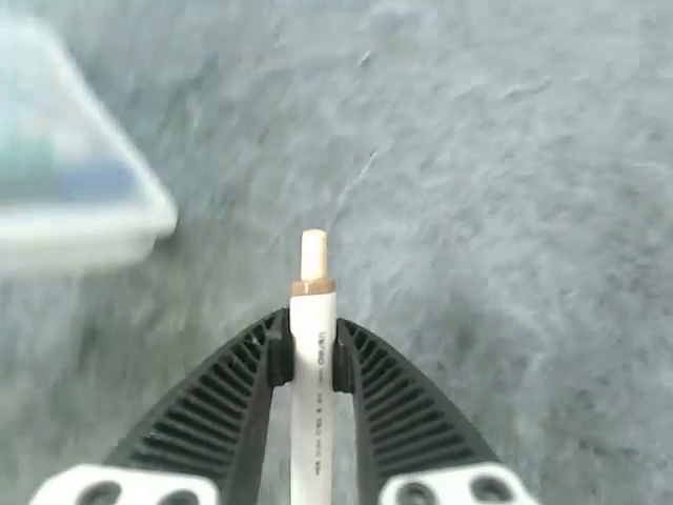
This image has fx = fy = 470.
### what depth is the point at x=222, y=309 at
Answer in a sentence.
From the look of it, the point at x=222, y=309 is 0.204 meters from the camera.

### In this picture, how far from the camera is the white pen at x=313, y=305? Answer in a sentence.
The camera sees the white pen at x=313, y=305 at a depth of 0.127 meters.

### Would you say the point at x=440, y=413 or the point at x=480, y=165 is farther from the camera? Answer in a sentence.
In terms of distance to the camera, between the point at x=440, y=413 and the point at x=480, y=165 the larger belongs to the point at x=480, y=165.

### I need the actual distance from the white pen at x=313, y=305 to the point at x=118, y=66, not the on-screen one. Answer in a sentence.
A straight line from the white pen at x=313, y=305 to the point at x=118, y=66 would be 0.196 meters long.

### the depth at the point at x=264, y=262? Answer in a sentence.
The photo places the point at x=264, y=262 at a depth of 0.211 meters.

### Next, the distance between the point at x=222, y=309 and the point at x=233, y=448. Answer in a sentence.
The real-world distance between the point at x=222, y=309 and the point at x=233, y=448 is approximately 0.123 meters.

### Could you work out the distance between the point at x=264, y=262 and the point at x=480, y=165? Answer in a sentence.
The real-world distance between the point at x=264, y=262 and the point at x=480, y=165 is approximately 0.111 meters.

